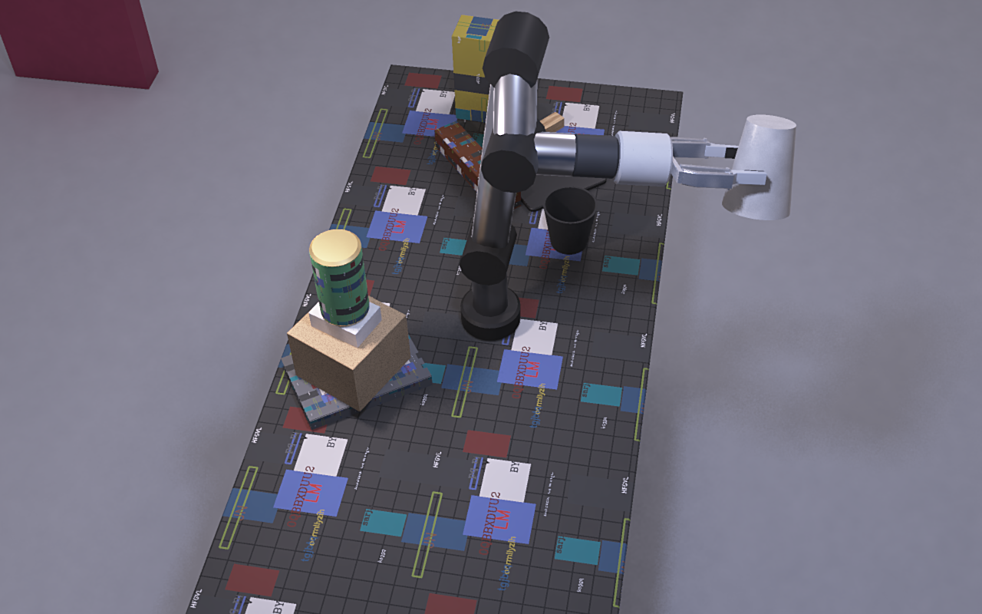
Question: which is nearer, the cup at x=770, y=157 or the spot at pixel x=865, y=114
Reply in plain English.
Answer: Of the cup at x=770, y=157 and the spot at pixel x=865, y=114, the camera is closer to the cup at x=770, y=157.

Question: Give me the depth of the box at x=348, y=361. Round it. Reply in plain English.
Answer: From the lens, the box at x=348, y=361 is about 1.7 m away.

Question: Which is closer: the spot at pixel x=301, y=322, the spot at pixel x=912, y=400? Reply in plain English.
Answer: Out of the spot at pixel x=301, y=322 and the spot at pixel x=912, y=400, closest to the camera is the spot at pixel x=301, y=322.

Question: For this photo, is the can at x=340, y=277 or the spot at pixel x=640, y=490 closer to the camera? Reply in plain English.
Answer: Between the can at x=340, y=277 and the spot at pixel x=640, y=490, the one more in the foreground is the can at x=340, y=277.

